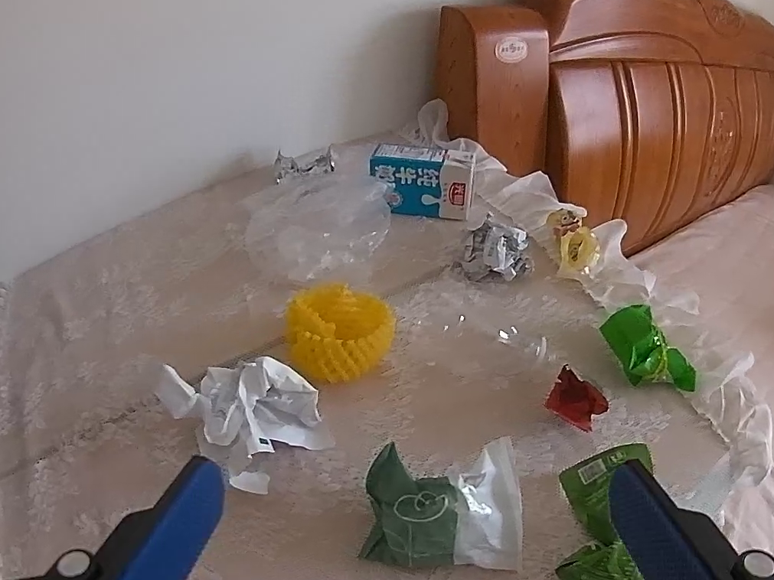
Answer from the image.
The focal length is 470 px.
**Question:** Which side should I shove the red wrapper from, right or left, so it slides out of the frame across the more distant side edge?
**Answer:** right

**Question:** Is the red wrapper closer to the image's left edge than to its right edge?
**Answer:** no

